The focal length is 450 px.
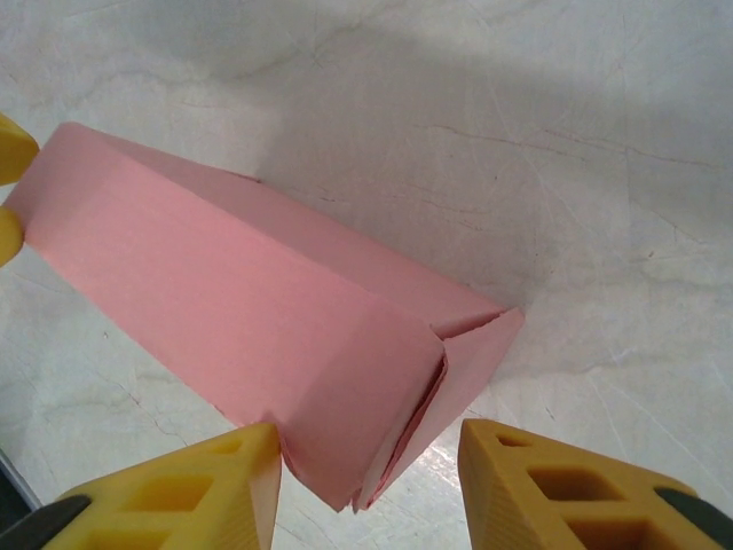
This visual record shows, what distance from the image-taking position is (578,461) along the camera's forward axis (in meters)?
0.070

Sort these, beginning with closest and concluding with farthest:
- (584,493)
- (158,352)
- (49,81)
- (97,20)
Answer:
1. (584,493)
2. (158,352)
3. (97,20)
4. (49,81)

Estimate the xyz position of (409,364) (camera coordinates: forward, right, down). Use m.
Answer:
(0.093, 0.010, 0.018)

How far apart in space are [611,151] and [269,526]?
0.534 ft

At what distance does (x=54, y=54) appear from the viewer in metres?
0.329

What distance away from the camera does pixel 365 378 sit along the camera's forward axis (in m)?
0.096

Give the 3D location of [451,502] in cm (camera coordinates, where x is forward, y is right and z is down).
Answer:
(19.9, 4.0, 10.0)

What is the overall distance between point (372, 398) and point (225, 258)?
0.053 metres

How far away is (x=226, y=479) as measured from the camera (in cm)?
6.7

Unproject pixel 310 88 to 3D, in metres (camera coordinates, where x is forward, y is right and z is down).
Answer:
(0.223, -0.025, -0.093)

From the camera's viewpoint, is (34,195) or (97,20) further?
(97,20)

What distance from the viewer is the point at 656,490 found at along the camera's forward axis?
0.061m

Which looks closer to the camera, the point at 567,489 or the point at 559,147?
the point at 567,489

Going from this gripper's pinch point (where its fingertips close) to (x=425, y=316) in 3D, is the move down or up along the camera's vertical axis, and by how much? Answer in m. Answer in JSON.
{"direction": "up", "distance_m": 0.026}

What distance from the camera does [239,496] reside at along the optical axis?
66mm

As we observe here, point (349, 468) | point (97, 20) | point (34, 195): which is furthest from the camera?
point (97, 20)

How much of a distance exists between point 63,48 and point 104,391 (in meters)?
0.249

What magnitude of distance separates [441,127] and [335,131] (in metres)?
0.054

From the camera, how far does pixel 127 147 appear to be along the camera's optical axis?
15.0 cm

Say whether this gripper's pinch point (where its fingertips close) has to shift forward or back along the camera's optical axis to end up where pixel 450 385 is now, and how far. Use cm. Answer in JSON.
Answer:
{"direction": "forward", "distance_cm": 1.8}

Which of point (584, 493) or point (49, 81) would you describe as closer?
point (584, 493)

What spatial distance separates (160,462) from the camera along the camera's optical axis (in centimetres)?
7.3

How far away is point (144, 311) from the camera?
11.8 cm

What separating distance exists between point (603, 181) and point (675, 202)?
0.079 feet

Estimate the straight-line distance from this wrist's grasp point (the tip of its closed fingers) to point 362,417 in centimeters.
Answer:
0.6

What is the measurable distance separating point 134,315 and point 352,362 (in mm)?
63

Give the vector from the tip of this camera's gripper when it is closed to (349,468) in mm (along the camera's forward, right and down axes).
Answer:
(0, -4, 5)
